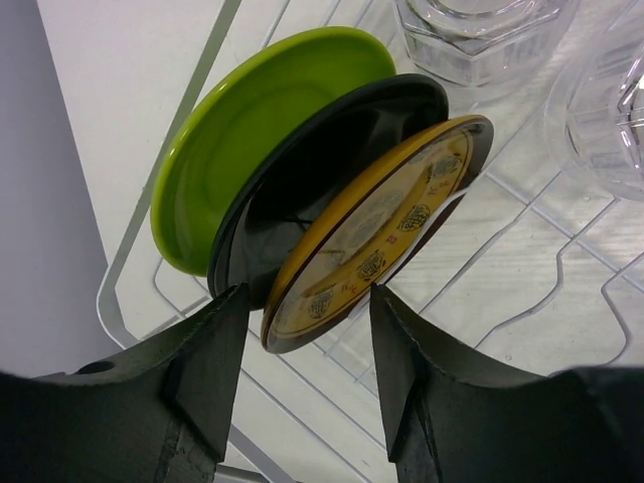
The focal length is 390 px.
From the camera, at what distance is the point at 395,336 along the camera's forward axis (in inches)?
3.74

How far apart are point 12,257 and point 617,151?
1.418ft

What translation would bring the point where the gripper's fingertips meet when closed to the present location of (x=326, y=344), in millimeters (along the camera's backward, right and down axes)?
(-168, 7, 56)

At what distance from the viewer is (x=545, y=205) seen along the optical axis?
0.234 meters

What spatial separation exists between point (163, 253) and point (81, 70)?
25.5 centimetres

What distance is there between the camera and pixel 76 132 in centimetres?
35.0

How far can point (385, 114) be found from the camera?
157mm

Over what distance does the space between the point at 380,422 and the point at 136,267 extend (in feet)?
0.856

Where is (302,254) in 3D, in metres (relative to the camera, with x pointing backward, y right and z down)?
(-0.138, -0.009, 0.003)

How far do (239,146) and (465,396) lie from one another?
0.156 m

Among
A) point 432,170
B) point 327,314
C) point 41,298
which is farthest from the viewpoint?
point 41,298

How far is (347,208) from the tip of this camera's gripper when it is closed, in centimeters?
4.2

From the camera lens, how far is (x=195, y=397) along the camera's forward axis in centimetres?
8.4

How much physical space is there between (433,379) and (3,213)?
1.328 ft

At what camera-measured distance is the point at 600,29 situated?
20.3cm

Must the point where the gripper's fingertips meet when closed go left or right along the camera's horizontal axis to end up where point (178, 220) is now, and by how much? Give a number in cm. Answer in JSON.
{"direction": "left", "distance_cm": 5.8}

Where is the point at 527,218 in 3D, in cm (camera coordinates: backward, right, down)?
(-23.9, 12.2, -1.6)

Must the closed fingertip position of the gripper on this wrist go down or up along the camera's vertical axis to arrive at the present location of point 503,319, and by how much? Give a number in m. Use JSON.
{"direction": "down", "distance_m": 0.026}

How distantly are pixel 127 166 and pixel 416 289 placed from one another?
0.869 feet

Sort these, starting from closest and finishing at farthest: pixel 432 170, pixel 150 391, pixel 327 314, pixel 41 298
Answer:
pixel 150 391
pixel 432 170
pixel 327 314
pixel 41 298

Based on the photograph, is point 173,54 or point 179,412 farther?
point 173,54

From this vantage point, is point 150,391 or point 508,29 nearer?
point 150,391

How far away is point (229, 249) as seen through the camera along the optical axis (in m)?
0.154

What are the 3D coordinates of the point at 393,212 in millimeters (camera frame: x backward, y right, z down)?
(-193, 32, -16)

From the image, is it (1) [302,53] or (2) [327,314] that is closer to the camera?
(1) [302,53]

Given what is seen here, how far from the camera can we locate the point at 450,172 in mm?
188

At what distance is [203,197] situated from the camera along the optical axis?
0.598ft
